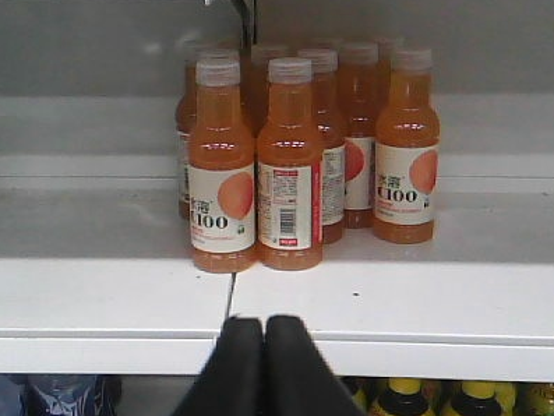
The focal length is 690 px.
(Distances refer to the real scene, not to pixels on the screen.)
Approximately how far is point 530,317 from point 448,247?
5.62 inches

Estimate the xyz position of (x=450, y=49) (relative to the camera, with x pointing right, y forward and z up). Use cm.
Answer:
(20.1, 81.1, 18.5)

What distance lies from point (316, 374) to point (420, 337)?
1.568 feet

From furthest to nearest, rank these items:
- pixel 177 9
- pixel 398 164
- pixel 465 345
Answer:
pixel 177 9 → pixel 398 164 → pixel 465 345

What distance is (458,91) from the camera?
827 millimetres

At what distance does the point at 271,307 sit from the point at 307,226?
9.1 cm

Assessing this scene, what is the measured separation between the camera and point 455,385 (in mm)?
679

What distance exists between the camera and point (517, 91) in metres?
0.82

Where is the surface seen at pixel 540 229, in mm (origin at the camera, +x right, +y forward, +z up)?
(282, 752, -23)

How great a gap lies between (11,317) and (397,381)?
35.5 centimetres

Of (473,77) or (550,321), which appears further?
(473,77)

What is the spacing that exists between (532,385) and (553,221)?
0.18m

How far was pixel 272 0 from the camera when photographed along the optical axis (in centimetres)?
79.8

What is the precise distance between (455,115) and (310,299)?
1.147ft

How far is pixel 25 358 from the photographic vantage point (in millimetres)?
560

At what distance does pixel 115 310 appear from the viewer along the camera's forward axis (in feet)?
1.95

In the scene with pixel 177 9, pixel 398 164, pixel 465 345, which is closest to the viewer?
pixel 465 345

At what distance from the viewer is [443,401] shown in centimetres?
68.7

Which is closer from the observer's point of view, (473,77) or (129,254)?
(129,254)

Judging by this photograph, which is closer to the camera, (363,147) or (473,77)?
(363,147)

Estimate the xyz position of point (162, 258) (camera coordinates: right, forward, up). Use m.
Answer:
(-0.114, 0.685, -0.051)

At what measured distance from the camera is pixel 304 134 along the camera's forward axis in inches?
24.61

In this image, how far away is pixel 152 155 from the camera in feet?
2.83
